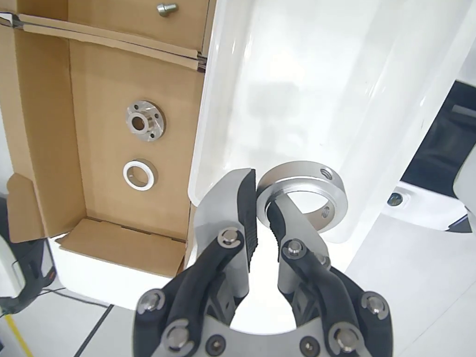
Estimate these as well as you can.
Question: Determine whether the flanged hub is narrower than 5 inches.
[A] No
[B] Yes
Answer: B

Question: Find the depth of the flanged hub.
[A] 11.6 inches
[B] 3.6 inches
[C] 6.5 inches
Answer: A

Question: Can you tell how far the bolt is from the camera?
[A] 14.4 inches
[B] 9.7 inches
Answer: B

